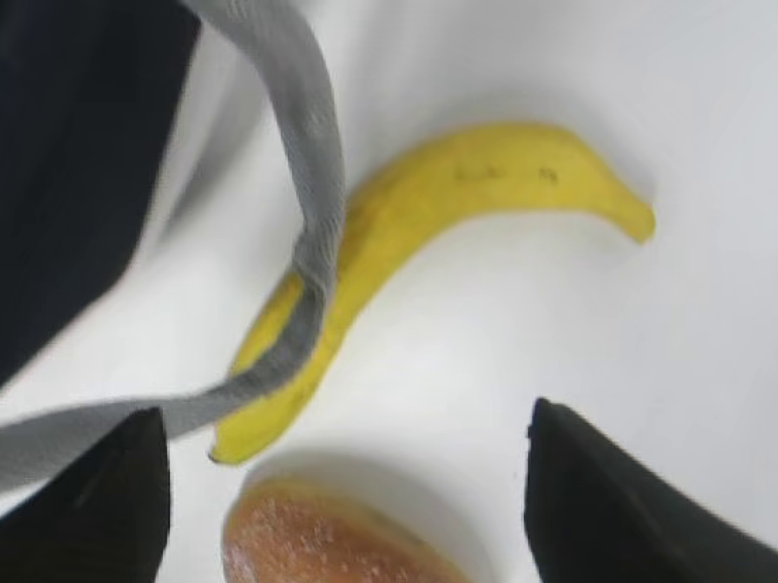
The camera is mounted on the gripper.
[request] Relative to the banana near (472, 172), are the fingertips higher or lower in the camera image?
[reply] lower
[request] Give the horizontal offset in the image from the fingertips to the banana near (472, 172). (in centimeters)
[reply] 5.2 to the right
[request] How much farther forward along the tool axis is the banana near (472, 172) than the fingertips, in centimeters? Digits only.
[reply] 16.6
